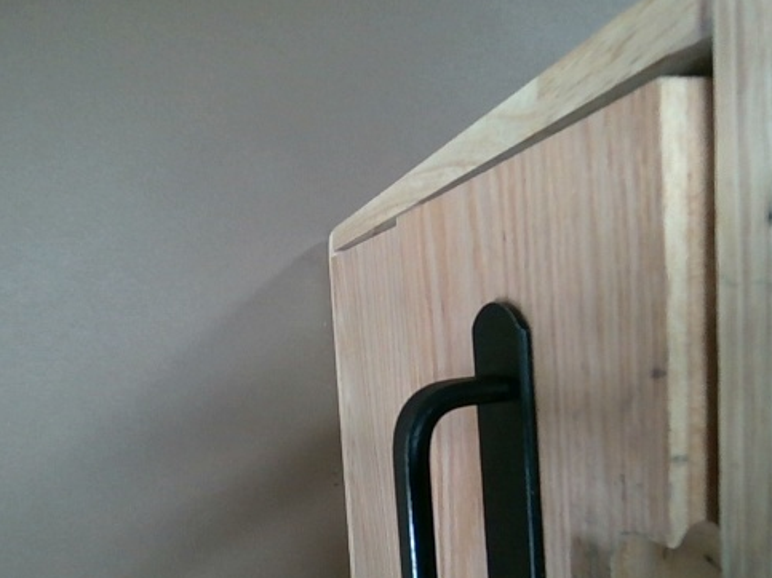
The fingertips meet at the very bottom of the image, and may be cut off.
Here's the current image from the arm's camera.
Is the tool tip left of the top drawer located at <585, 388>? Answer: Yep
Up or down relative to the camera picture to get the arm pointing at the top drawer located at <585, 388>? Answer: Up
